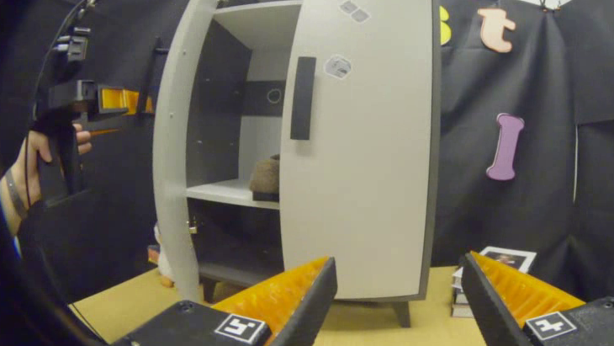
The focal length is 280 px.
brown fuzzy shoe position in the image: (x=265, y=176)
